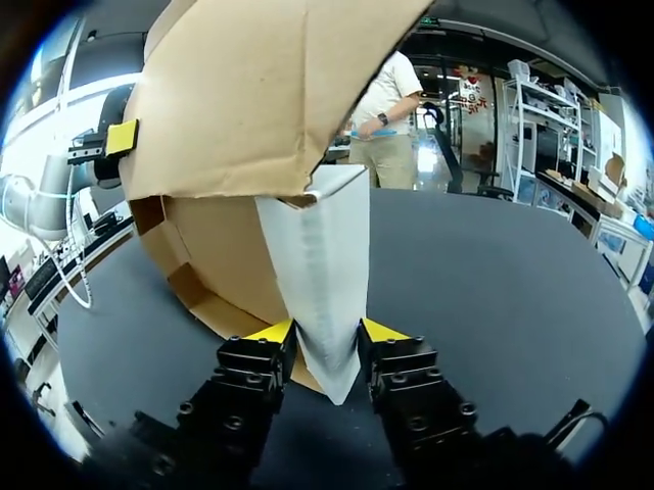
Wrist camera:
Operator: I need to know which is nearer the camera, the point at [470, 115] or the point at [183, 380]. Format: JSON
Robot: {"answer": "point at [183, 380]"}
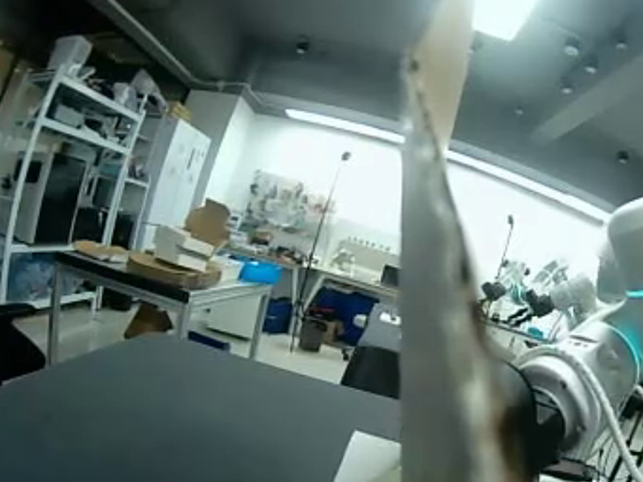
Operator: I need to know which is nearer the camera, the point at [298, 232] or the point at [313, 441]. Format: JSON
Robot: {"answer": "point at [313, 441]"}
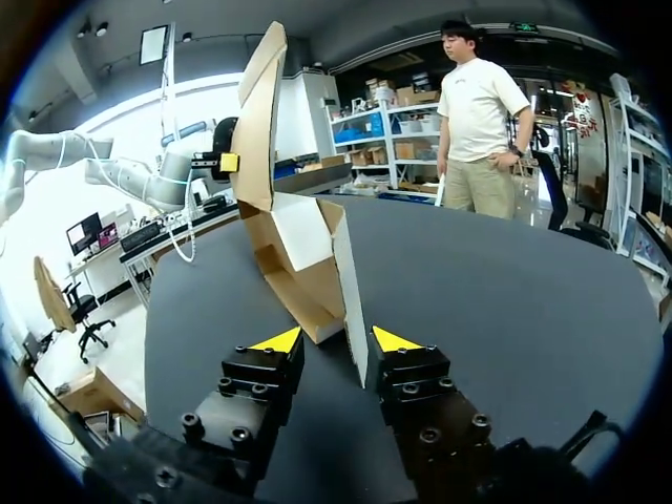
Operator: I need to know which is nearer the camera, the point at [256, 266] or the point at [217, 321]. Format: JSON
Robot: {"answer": "point at [217, 321]"}
